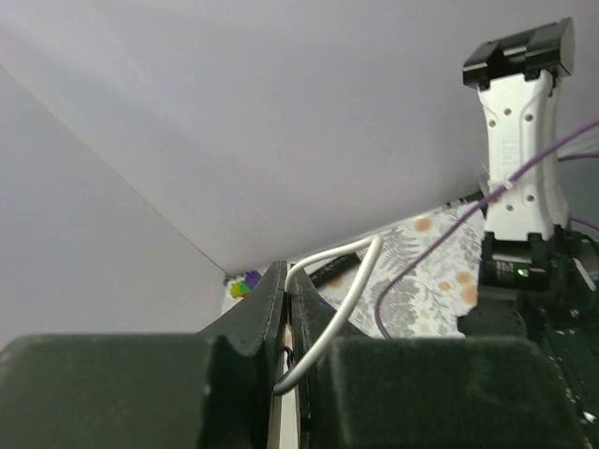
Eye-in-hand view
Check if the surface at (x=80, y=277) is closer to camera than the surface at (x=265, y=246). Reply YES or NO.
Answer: YES
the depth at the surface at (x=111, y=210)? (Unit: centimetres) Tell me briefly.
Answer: 85.8 centimetres.
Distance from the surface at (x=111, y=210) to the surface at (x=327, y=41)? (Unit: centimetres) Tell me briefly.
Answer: Around 60.4 centimetres.
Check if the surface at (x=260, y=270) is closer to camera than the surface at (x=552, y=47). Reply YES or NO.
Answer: NO
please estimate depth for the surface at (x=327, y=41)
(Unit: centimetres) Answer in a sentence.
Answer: That's 65.0 centimetres.
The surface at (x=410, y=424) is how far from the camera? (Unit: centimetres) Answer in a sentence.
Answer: The depth is 2.9 centimetres.
